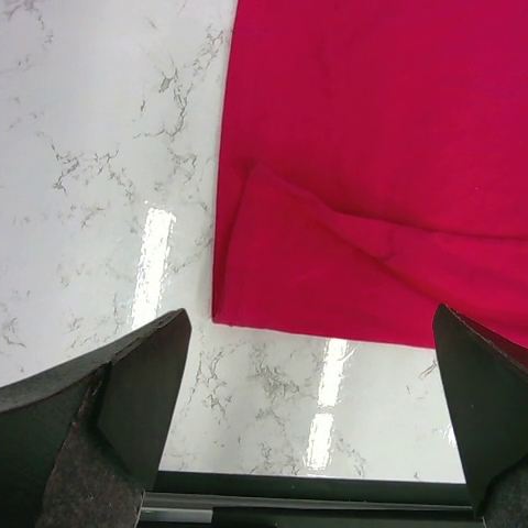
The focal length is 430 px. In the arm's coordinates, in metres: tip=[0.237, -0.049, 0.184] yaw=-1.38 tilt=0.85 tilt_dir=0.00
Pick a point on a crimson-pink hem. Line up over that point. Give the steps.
Crimson-pink hem: pixel (341, 332)
Where the gripper would land: (263, 281)
Offset right in the picture ≈ 0.060 m
Offset up in the picture ≈ -0.041 m
Picture right, in the arm's axes = (cos(yaw), sin(yaw)) = (cos(-1.38), sin(-1.38)) = (0.190, -0.982)
Picture up, in the arm's axes = (-sin(yaw), cos(yaw)) = (0.982, 0.190)
Move = offset right × picture right + offset up × picture up = 0.060 × (0.190, -0.982) + (-0.041) × (0.982, 0.190) = (-0.029, -0.067) m
Target = tip + move = (0.237, -0.049) + (-0.029, -0.067) = (0.208, -0.116) m
Length of the move = √((-0.029)² + (-0.067)²) = 0.073 m
Lined up to begin with (within 0.02 m)? 0.073 ≥ 0.02, so no
